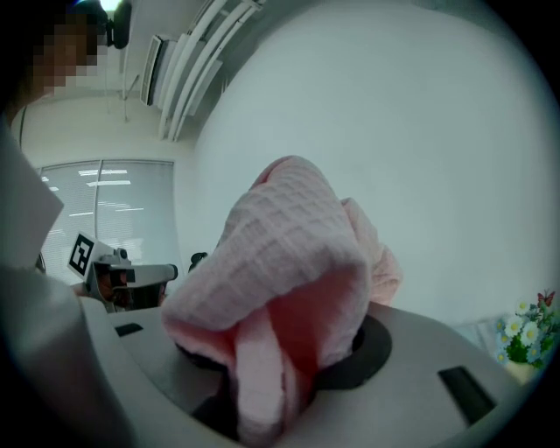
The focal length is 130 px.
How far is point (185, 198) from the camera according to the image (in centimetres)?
164.1

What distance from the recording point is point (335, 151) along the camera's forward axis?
0.40 metres

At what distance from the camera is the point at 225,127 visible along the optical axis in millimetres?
939

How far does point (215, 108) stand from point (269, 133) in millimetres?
1174

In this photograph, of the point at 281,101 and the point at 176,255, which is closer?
the point at 281,101

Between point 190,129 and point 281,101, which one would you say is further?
point 190,129

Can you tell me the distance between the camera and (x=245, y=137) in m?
0.75

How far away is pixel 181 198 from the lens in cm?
160.5

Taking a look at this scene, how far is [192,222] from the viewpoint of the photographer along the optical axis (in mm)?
1667

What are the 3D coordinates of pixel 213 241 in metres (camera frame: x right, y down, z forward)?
(-0.649, 0.178, 1.231)

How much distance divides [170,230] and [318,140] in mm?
1967

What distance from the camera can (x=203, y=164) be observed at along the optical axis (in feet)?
4.41

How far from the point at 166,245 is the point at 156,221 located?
0.34 meters

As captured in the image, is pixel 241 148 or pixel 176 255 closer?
pixel 241 148

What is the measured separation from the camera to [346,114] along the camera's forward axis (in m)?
0.35

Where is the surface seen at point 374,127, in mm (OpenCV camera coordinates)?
(291, -298, 304)

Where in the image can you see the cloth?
[293, 255]

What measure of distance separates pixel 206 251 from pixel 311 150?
155.7 centimetres
